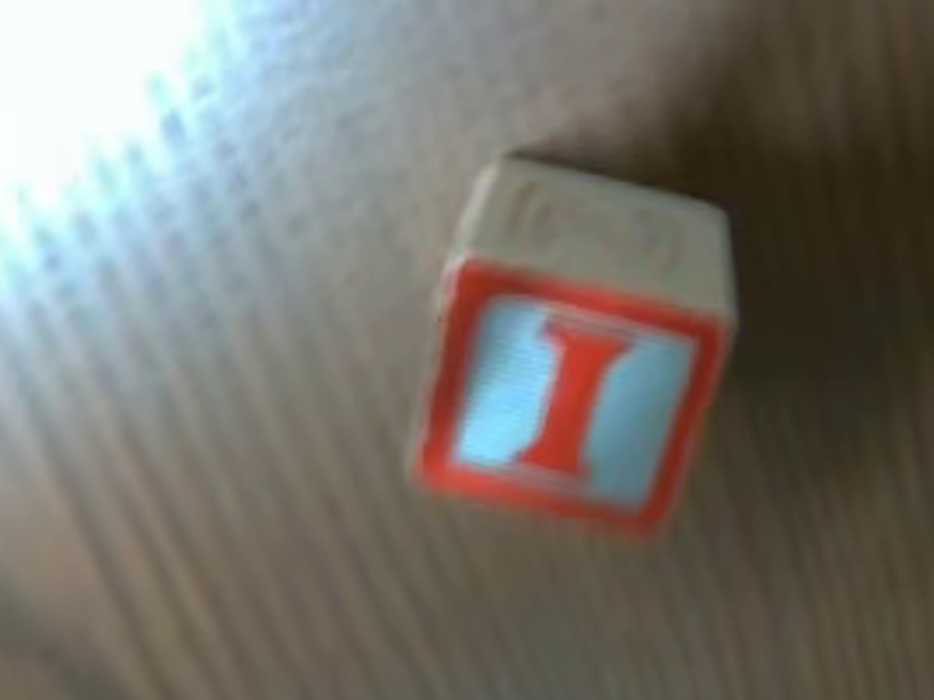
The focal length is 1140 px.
### For my lab report, what is the width of the cube?
Something like 30mm.

### What's the distance from my viewpoint to the cube?
Roughly 118mm from the viewpoint.

